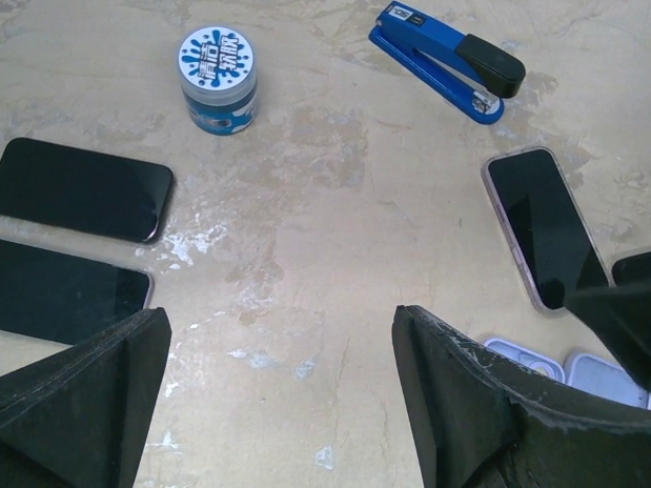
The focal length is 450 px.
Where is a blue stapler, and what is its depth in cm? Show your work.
Pixel: (448, 62)
Opposite edges: (381, 12), (508, 98)
Apparent size = √((508 − 381)² + (98 − 12)²) = 153 px
Physical size ≈ 14.2 cm
Depth = focal length × physical size ÷ apparent size = 450 × 14.2 ÷ 153 = 41.8 cm
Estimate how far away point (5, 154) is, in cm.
38.2
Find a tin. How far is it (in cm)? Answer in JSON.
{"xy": [218, 78], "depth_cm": 34.8}
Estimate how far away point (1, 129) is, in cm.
39.4
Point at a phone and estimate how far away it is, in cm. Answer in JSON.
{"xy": [543, 225], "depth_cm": 41.1}
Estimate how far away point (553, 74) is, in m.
0.464
